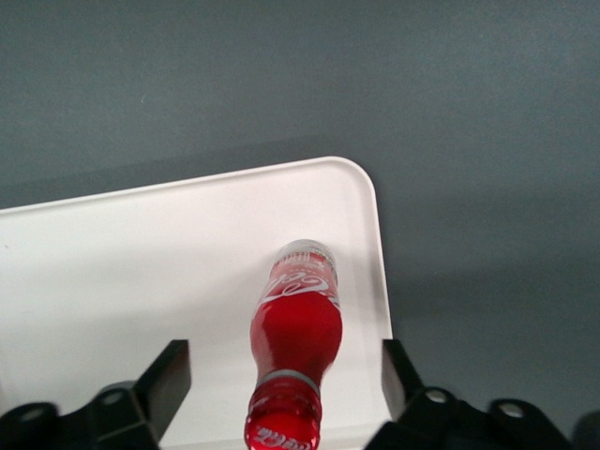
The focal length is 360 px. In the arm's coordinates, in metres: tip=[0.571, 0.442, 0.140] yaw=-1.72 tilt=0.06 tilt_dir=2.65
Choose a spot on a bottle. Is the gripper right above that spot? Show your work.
Bottle: pixel (296, 322)
Spot straight below the gripper: (282, 345)
Gap right in the picture ≈ 0.006 m
Gap up in the picture ≈ 0.001 m
Picture right, in the arm's axes = (cos(yaw), sin(yaw)) = (cos(-1.72), sin(-1.72)) = (-0.149, -0.989)
Picture up, in the arm's axes = (-sin(yaw), cos(yaw)) = (0.989, -0.149)
Move = gap right * picture right + gap up * picture up = 0.006 * (-0.149, -0.989) + 0.001 * (0.989, -0.149) = (0.000, -0.006) m
Goal = tip + move = (0.571, 0.442) + (0.000, -0.006) = (0.571, 0.436) m
Length of the move = sqrt(0.000^2 + (-0.006)^2) = 0.006 m
Lined up (within 0.02 m)? 0.006 < 0.02, so yes
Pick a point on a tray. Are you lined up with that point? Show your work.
Tray: pixel (111, 276)
Spot straight below the gripper: (282, 345)
Gap right in the picture ≈ -0.162 m
Gap up in the picture ≈ -0.016 m, after correcting for the viewing angle (in raw pixels, the point is above the landing spot)
Picture right, in the arm's axes = (cos(yaw), sin(yaw)) = (cos(-1.72), sin(-1.72)) = (-0.149, -0.989)
Picture up, in the arm's axes = (-sin(yaw), cos(yaw)) = (0.989, -0.149)
Move = gap right * picture right + gap up * picture up = -0.162 * (-0.149, -0.989) + (-0.016) * (0.989, -0.149) = (0.008, 0.163) m
Goal = tip + move = (0.571, 0.442) + (0.008, 0.163) = (0.579, 0.605) m
Length of the move = sqrt(0.008^2 + 0.163^2) = 0.163 m
Lined up (within 0.02 m)? 0.163 >= 0.02, so no
